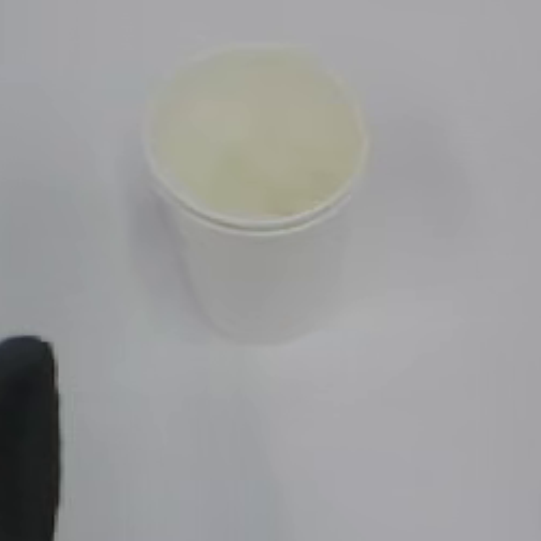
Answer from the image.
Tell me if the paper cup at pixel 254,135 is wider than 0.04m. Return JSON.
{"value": true}
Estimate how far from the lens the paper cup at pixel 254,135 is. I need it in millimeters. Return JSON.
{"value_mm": 369}
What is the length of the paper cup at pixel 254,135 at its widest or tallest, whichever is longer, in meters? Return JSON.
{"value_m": 0.100}
